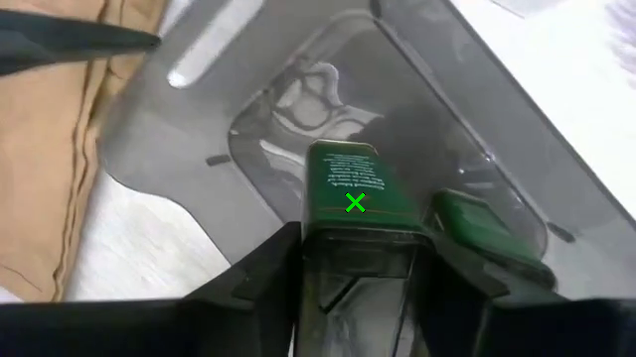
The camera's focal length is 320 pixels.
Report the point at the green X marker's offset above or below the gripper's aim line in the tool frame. Up 1.8 cm
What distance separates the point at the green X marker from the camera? 9.0 cm
